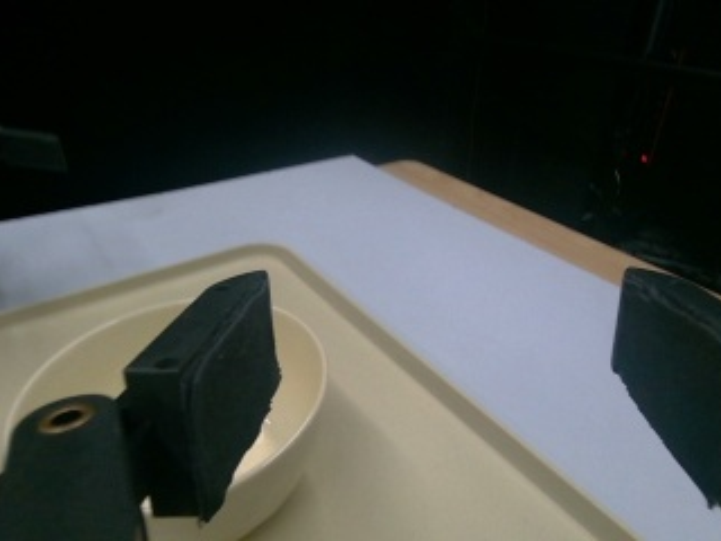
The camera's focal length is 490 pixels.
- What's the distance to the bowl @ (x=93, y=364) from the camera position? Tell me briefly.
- Approximately 237 millimeters.
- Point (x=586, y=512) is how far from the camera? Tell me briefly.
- About 211 millimeters.
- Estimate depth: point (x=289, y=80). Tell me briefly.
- 1095 millimeters or so.
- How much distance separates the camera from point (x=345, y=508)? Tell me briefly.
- I'd estimate 226 millimeters.
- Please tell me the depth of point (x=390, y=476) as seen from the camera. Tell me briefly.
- 240 millimeters or so.
